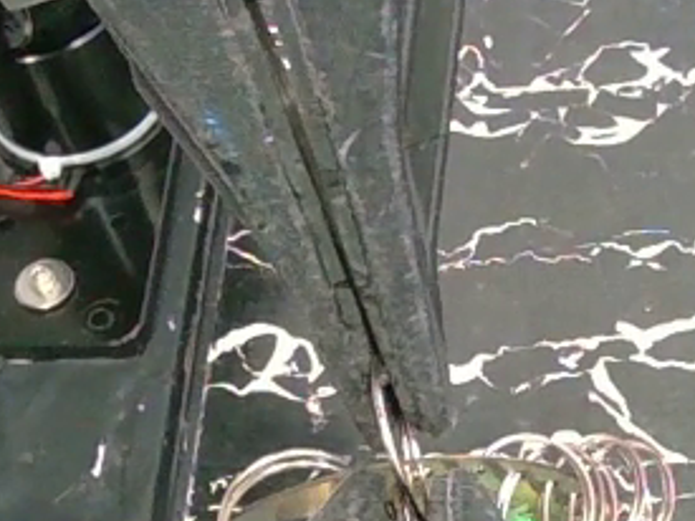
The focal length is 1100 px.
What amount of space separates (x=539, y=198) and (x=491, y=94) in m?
0.052

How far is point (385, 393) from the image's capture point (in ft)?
0.470

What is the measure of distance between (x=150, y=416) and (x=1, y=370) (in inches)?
2.14

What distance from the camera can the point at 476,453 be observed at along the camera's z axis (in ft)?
1.077

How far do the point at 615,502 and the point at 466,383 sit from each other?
0.061 metres

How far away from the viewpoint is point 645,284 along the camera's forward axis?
0.359m

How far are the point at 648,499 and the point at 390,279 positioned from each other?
20.7 centimetres

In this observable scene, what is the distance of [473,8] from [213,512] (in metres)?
0.228

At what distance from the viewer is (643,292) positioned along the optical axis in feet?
1.173

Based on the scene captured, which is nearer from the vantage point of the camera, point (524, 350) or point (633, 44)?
point (524, 350)

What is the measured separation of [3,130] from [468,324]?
0.169m

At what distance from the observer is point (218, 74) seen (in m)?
0.127

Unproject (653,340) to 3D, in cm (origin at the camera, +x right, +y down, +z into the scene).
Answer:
(9.9, 2.6, 34.6)

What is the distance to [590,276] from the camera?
14.31 inches

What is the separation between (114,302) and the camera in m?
0.373

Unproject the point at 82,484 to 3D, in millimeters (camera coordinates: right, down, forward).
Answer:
(-81, 69, 342)

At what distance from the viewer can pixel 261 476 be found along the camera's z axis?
33.4cm

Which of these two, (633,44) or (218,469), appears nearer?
(218,469)

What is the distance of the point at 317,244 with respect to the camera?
136 mm

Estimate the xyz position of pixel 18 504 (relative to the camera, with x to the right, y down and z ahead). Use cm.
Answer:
(-9.9, 7.5, 34.1)
